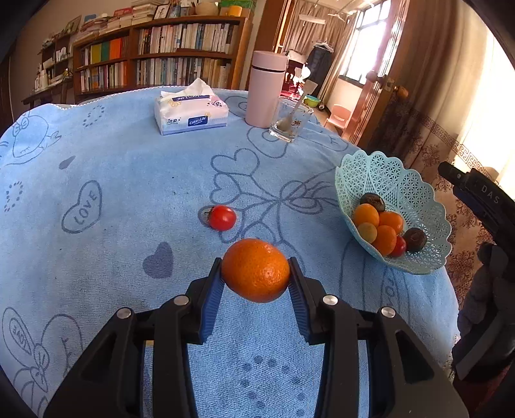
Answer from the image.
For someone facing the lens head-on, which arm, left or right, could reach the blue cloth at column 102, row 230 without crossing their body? Right
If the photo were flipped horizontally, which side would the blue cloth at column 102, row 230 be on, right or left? Right
